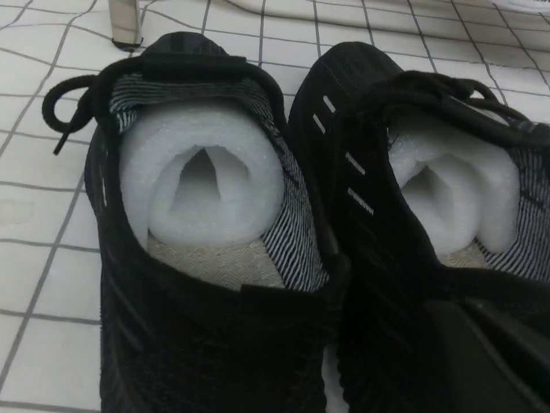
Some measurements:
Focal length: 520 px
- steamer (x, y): Not visible
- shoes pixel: (322, 229)
